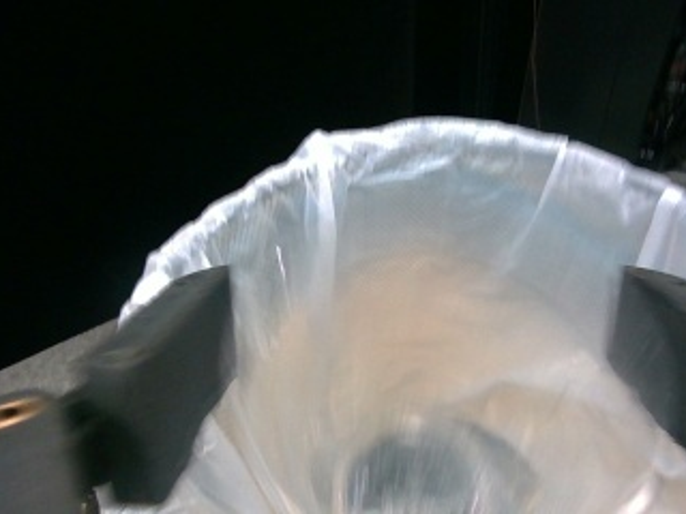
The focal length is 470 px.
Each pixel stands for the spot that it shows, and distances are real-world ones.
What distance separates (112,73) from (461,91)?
958 mm

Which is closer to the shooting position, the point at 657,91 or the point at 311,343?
the point at 311,343

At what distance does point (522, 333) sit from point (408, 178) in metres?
0.119

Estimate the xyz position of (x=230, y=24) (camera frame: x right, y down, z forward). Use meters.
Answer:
(-0.230, -0.481, 0.980)

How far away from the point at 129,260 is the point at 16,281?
8.28 inches

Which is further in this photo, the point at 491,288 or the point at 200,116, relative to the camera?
the point at 200,116

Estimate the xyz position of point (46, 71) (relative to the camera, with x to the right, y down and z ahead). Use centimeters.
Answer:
(-50.9, -32.0, 84.1)

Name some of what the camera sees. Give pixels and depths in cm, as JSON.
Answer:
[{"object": "liner", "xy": [442, 266], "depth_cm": 28.6}]

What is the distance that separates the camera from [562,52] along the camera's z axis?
1.300 metres

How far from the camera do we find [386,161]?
244mm

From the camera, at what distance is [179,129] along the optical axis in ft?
3.350

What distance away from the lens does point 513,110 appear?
4.771 feet

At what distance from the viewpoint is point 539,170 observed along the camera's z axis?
0.746 ft

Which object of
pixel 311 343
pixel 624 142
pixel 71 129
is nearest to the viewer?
pixel 311 343

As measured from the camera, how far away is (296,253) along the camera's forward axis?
0.248 m

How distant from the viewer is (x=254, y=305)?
23.6 cm

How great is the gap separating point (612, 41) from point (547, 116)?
0.276 metres

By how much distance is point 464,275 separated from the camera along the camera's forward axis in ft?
0.935
